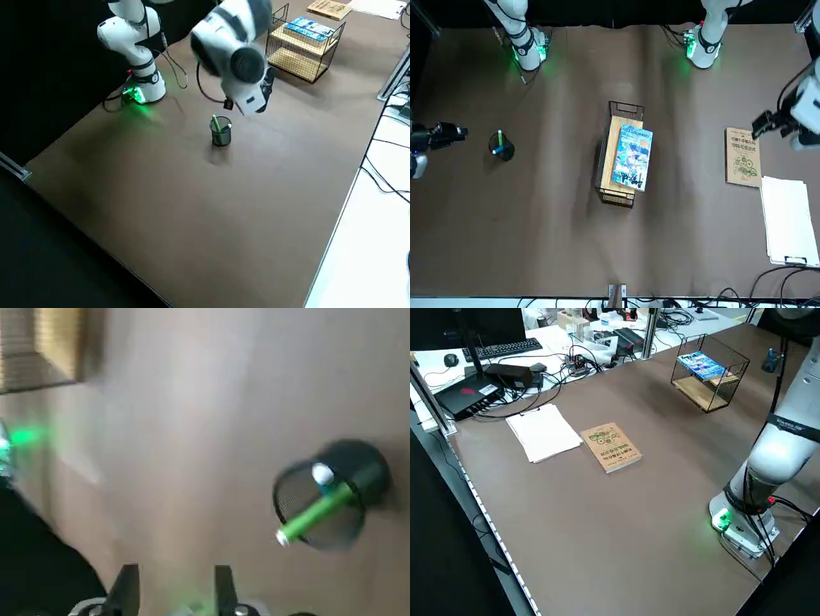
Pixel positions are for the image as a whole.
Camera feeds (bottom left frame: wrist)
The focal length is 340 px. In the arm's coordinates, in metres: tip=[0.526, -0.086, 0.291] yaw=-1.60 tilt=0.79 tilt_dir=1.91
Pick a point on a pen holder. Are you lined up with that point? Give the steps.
Pen holder: pixel (332, 494)
Where the gripper would land if it went straight down: (378, 437)
Offset right in the image ≈ -0.004 m
Offset up in the image ≈ -0.030 m
Image right, in the arm's axes = (cos(yaw), sin(yaw)) = (cos(-1.60), sin(-1.60)) = (-0.029, -1.000)
Image up, in the arm's axes = (-sin(yaw), cos(yaw)) = (1.000, -0.029)
Move = offset right × image right + offset up × image up = -0.004 × (-0.029, -1.000) + (-0.030) × (1.000, -0.029) = (-0.030, 0.005) m
New position = tip + move = (0.526, -0.086) + (-0.030, 0.005) = (0.496, -0.081) m
Length of the move = √((-0.030)² + 0.005²) = 0.030 m
Lined up (within 0.02 m)? 0.030 ≥ 0.02, so no
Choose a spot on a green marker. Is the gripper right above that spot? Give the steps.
Green marker: pixel (312, 512)
Where the gripper would land if it went straight down: (378, 437)
Offset right in the image ≈ -0.019 m
Offset up in the image ≈ -0.055 m
Image right, in the arm's axes = (cos(yaw), sin(yaw)) = (cos(-1.60), sin(-1.60)) = (-0.029, -1.000)
Image up, in the arm's axes = (-sin(yaw), cos(yaw)) = (1.000, -0.029)
Move = offset right × image right + offset up × image up = -0.019 × (-0.029, -1.000) + (-0.055) × (1.000, -0.029) = (-0.054, 0.021) m
New position = tip + move = (0.526, -0.086) + (-0.054, 0.021) = (0.472, -0.065) m
Length of the move = √((-0.054)² + 0.021²) = 0.058 m
Lined up (within 0.02 m)? 0.058 ≥ 0.02, so no
